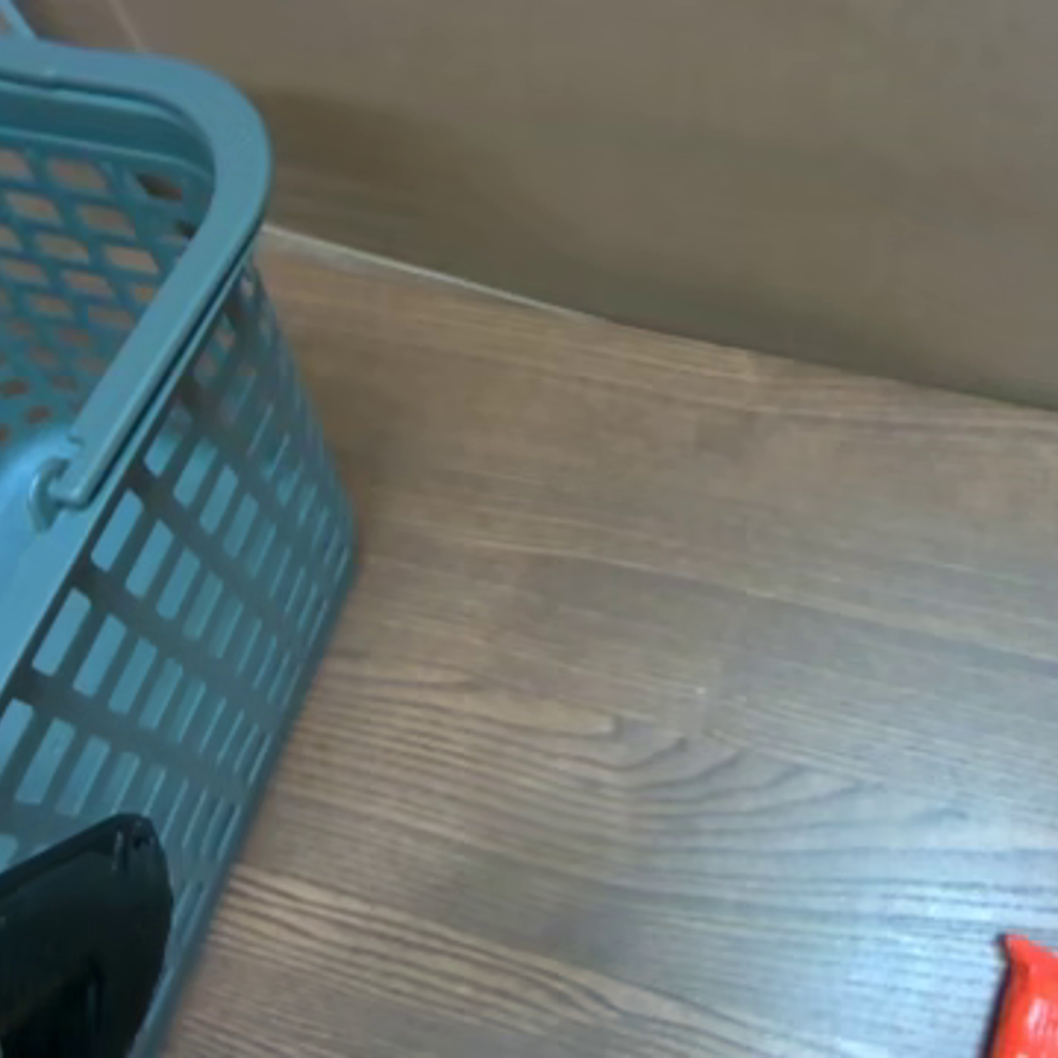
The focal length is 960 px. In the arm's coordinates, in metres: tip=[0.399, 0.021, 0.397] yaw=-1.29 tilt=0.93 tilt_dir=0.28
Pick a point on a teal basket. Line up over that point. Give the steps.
Teal basket: pixel (36, 515)
Spot straight below the gripper: (657, 990)
Gap right in the image ≈ -0.184 m
Gap up in the image ≈ 0.119 m
Image right, in the arm's axes = (cos(yaw), sin(yaw)) = (cos(-1.29), sin(-1.29)) = (0.277, -0.961)
Image up, in the arm's axes = (-sin(yaw), cos(yaw)) = (0.961, 0.277)
Move = gap right · image right + gap up · image up = -0.184 · (0.277, -0.961) + 0.119 · (0.961, 0.277) = (0.063, 0.210) m
Goal = tip + move = (0.399, 0.021) + (0.063, 0.210) = (0.462, 0.231) m
Distance to move = √(0.063² + 0.210²) = 0.219 m
Lined up already (within 0.02 m)? 0.219 ≥ 0.02, so no
